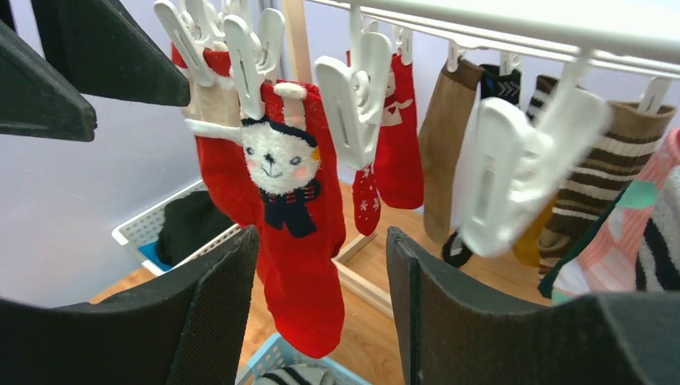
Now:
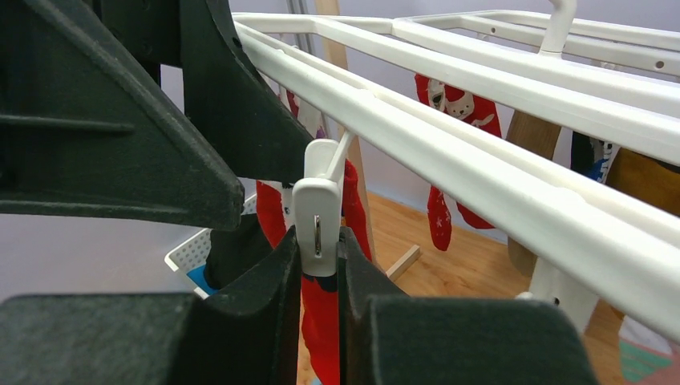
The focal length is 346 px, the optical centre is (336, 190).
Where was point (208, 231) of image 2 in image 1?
[162, 206]
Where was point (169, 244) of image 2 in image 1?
[118, 217]
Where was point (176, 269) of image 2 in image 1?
[124, 243]
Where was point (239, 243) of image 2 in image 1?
[193, 218]
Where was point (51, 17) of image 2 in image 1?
out of view
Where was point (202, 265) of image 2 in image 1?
[154, 241]
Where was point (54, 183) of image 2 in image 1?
out of view
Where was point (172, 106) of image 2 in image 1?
moved
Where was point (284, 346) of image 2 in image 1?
on the gripper
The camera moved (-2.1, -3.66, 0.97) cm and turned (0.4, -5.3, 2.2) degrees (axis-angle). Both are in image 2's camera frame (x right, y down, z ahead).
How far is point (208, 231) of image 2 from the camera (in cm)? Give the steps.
Match in image 1: (162, 206)
Lens distortion: small
With the camera's turn undone = (162, 206) rotated by (-0.4, 5.3, -2.2) degrees = (201, 214)
Shift in y = 214 − 231 = -17 px
Pixels from centre = 214 − 190 = 24 px
Depth = (focal length × move down − pixels from centre × move ahead) / shift = (346 × (-3.66) − 24 × 0.97) / (-17) = (-1266.36 − 23.28) / (-17) = -1289.64 / (-17) = 75.9 cm
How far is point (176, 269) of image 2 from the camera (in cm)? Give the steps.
Match in image 1: (124, 243)
Lens distortion: small
With the camera's turn undone = (124, 243) rotated by (-0.4, 5.3, -2.2) degrees = (168, 250)
Shift in y = 250 − 269 = -19 px
Pixels from centre = 250 − 190 = 60 px
Depth = (focal length × move down − pixels from centre × move ahead) / shift = (346 × (-3.66) − 60 × 0.97) / (-19) = (-1266.36 − 58.2) / (-19) = -1324.56 / (-19) = 69.7 cm
